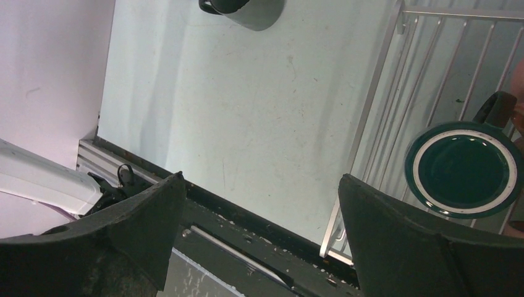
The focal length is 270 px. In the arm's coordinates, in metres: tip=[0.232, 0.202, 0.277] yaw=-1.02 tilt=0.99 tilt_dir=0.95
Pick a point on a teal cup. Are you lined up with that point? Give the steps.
Teal cup: pixel (463, 168)
Going straight down, the gripper lands at: (356, 158)
Gap right in the picture: about 0.109 m
Gap up in the picture: about 0.000 m
Picture right, in the arm's axes = (cos(yaw), sin(yaw)) = (cos(-1.02), sin(-1.02)) = (0.523, -0.852)
Picture up, in the arm's axes = (-sin(yaw), cos(yaw)) = (0.852, 0.523)
Move = gap right * picture right + gap up * picture up = 0.109 * (0.523, -0.852) + 0.000 * (0.852, 0.523) = (0.057, -0.093) m
Goal = tip + move = (0.232, 0.202) + (0.057, -0.093) = (0.289, 0.109) m
Length of the move = sqrt(0.057^2 + (-0.093)^2) = 0.109 m
Lined up (within 0.02 m)? 0.109 >= 0.02, so no
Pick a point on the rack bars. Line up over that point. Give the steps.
Rack bars: pixel (371, 94)
Going straight down, the gripper lands at: (356, 158)
Gap right in the picture: about 0.021 m
Gap up in the picture: about 0.087 m
Picture right, in the arm's axes = (cos(yaw), sin(yaw)) = (cos(-1.02), sin(-1.02)) = (0.523, -0.852)
Picture up, in the arm's axes = (-sin(yaw), cos(yaw)) = (0.852, 0.523)
Move = gap right * picture right + gap up * picture up = 0.021 * (0.523, -0.852) + 0.087 * (0.852, 0.523) = (0.085, 0.028) m
Goal = tip + move = (0.232, 0.202) + (0.085, 0.028) = (0.317, 0.230) m
Length of the move = sqrt(0.085^2 + 0.028^2) = 0.089 m
Lined up to begin with (within 0.02 m)? 0.089 >= 0.02, so no
